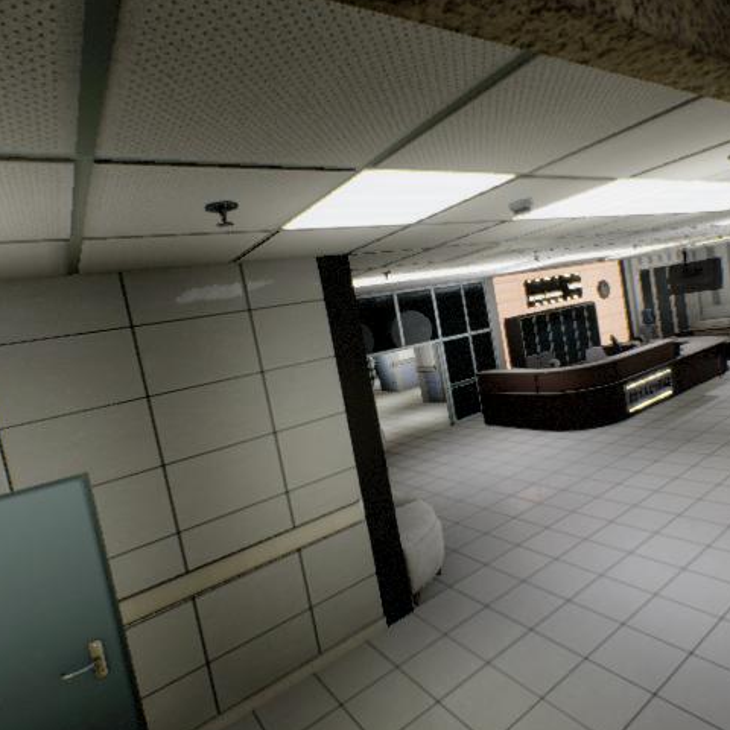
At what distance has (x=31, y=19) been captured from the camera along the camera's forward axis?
903 mm

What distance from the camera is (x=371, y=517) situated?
4298 mm

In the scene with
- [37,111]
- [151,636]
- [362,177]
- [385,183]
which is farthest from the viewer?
[151,636]

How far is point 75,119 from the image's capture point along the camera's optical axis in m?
1.28

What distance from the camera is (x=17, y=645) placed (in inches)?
115

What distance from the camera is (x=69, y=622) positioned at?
3.02 meters

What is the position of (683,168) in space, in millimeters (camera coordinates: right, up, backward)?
(2070, 1277, -2992)

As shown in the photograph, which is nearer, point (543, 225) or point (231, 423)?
point (231, 423)

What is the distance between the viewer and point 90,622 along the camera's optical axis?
121 inches

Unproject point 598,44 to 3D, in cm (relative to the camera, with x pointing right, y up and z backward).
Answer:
(55, 76, -110)

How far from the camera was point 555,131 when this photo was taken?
1.92m

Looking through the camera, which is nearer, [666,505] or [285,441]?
[285,441]

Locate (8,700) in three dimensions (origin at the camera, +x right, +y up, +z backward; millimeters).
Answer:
(-1976, -1870, -2900)

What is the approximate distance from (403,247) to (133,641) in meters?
3.59

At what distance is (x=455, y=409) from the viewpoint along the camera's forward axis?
37.4ft

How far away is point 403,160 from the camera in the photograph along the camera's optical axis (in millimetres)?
1984

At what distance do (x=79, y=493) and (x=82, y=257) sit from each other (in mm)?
1391

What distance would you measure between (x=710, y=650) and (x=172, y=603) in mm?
3747

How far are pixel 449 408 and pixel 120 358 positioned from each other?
28.8 feet

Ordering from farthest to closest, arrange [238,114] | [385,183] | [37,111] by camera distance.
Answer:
[385,183] > [238,114] > [37,111]

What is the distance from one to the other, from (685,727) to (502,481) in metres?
4.46

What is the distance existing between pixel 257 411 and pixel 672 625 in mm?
3566

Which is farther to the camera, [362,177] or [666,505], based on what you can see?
[666,505]
